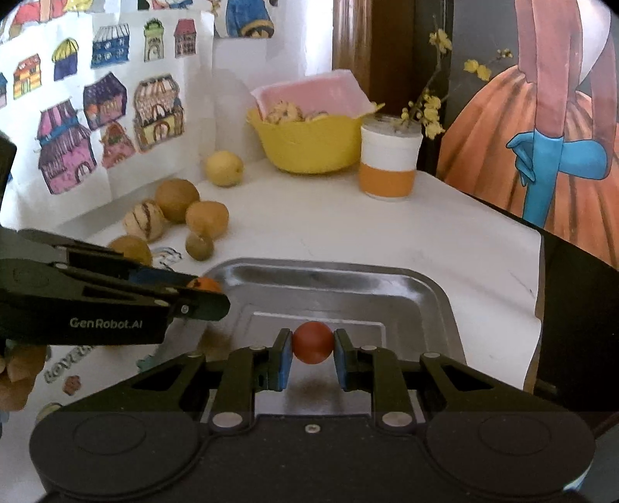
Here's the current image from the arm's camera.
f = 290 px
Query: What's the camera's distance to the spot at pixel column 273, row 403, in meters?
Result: 0.162
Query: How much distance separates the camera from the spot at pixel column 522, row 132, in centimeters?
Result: 45.1
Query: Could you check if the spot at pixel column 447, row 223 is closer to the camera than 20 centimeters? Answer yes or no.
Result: no
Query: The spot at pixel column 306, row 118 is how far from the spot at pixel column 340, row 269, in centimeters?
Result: 23.9
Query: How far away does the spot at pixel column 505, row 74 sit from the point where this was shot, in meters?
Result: 0.404
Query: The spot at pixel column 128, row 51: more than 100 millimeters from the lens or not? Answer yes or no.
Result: yes
